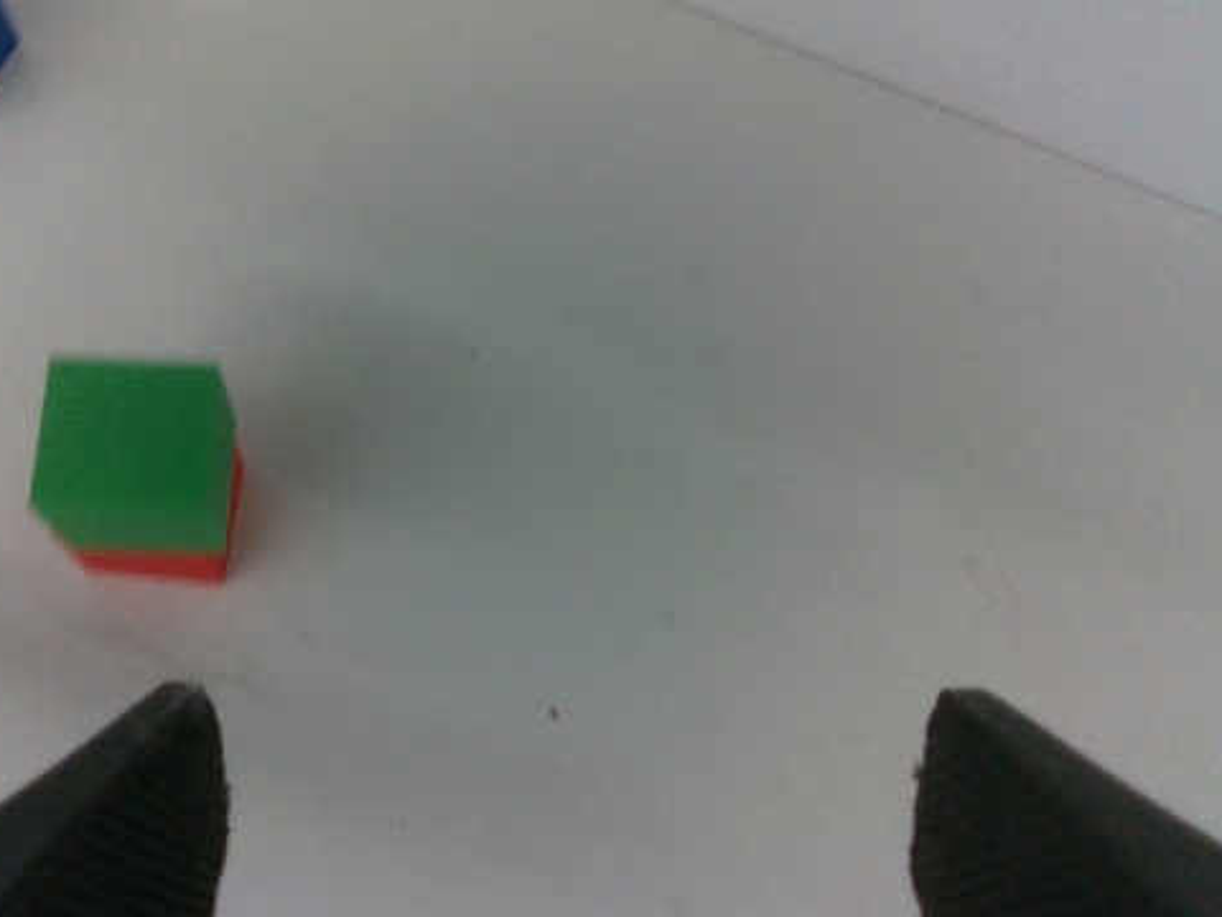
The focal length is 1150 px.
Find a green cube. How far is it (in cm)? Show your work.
Position in the image: (136, 441)
Edge pixels: (35, 450), (231, 460)
Apparent size = sqrt((231 - 35)**2 + (460 - 450)**2) = 196 px
Actual size ~ 5.9 cm
Depth = focal length * actual size / apparent size = 1150 * 5.9 / 196 = 34.6 cm
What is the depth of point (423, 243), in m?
0.512
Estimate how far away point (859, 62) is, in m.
0.545
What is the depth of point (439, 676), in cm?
43.9
